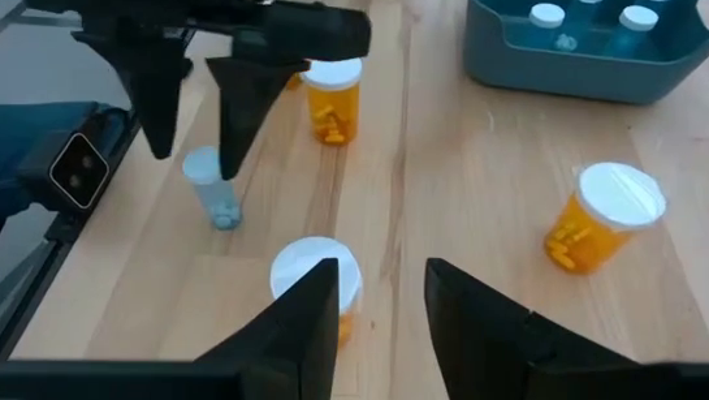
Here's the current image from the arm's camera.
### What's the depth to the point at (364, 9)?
474 mm

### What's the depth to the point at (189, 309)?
265 mm

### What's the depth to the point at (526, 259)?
288 mm

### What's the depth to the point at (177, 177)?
329 mm

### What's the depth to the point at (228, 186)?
275 mm

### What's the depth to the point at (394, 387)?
239 mm

